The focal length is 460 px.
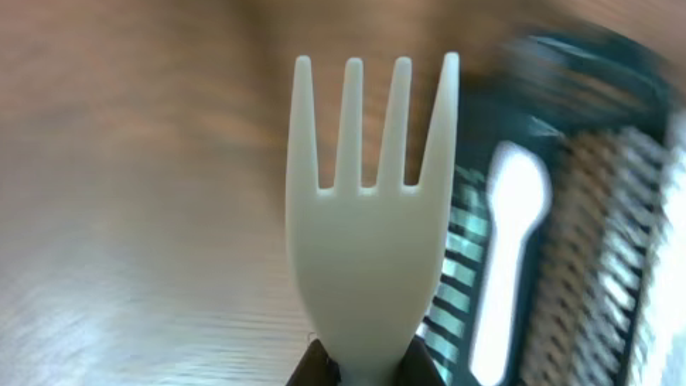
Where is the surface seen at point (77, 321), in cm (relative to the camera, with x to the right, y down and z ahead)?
(-13.0, 6.3, 22.7)

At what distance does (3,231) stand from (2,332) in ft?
0.16

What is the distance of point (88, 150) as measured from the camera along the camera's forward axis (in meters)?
0.23

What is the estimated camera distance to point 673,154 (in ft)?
0.82

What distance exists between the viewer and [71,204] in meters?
0.22

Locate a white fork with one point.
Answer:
(371, 231)

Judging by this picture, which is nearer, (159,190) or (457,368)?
(159,190)

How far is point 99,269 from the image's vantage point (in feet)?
0.75

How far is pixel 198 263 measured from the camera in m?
0.25

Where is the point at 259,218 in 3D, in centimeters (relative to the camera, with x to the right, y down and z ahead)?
(-4.6, 1.4, 25.7)

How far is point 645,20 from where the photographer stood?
36.0 cm

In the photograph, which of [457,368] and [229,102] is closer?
[229,102]

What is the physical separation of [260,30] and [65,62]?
0.10 meters

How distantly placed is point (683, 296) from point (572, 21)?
24.3 centimetres

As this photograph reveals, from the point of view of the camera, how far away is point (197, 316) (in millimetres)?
247

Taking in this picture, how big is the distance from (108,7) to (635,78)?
27.1 centimetres

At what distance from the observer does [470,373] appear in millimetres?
302

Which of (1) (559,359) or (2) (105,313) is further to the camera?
(1) (559,359)
